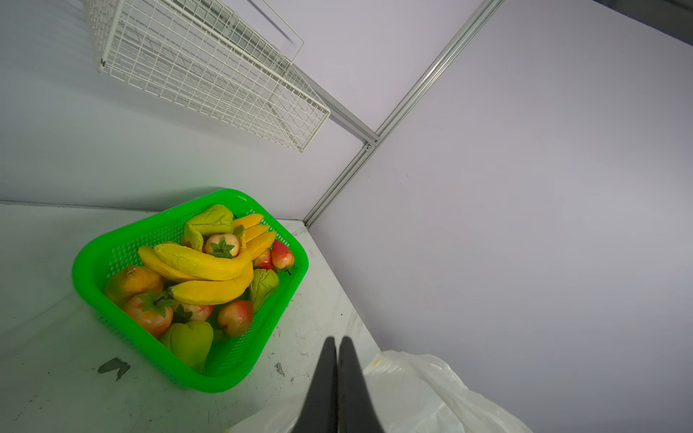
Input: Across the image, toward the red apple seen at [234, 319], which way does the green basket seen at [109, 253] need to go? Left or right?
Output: Right
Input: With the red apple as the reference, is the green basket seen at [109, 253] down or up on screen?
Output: Up
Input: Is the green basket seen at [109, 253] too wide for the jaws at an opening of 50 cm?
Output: Nope
